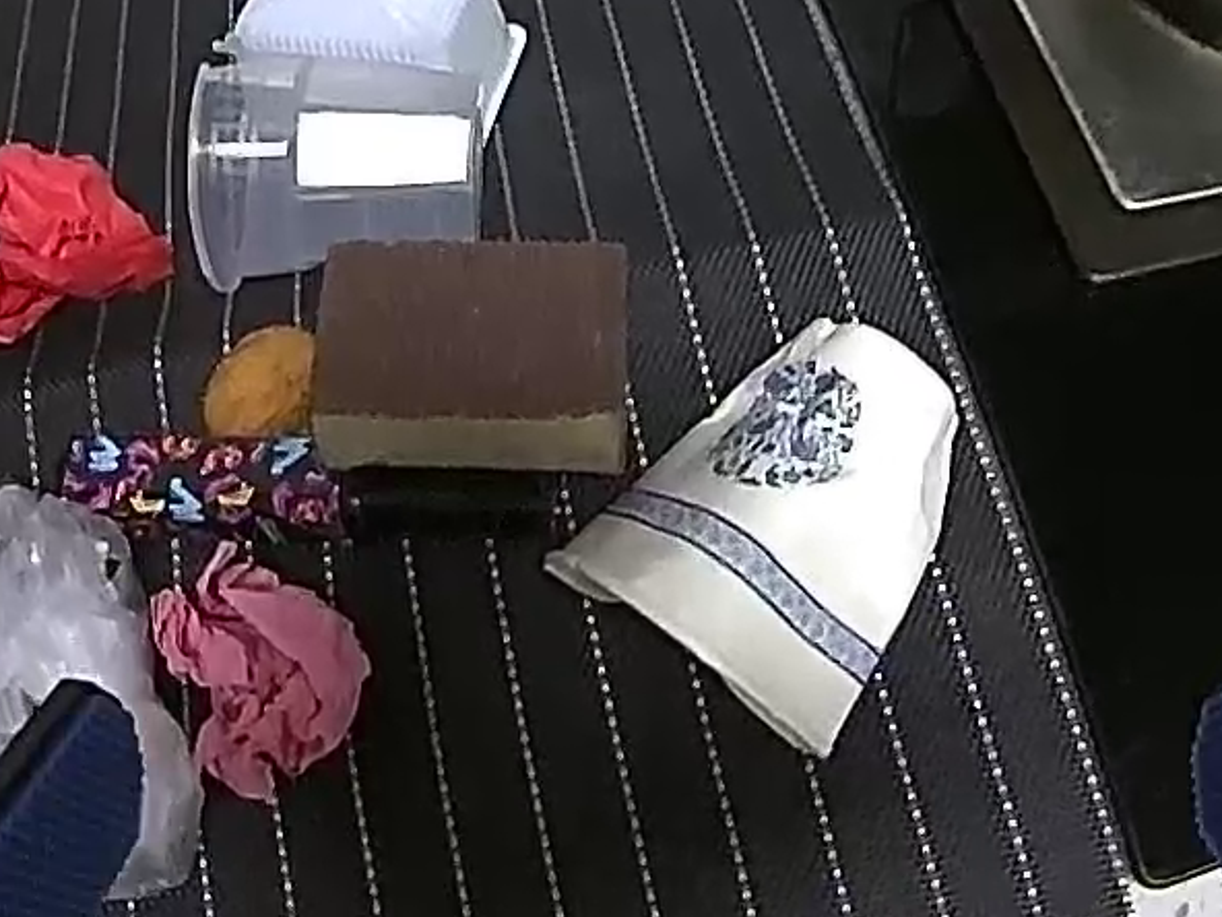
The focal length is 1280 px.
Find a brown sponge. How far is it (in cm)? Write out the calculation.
Pixel: (446, 352)
Endpoints: (316, 357), (624, 357)
Size in pixels = 624 - 316 = 308 px
Real size ≈ 6.8 cm
Depth = focal length · real size / size in pixels = 1280 · 6.8 / 308 = 28.3 cm
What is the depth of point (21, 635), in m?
0.262
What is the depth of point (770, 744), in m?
0.272
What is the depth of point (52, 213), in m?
0.317
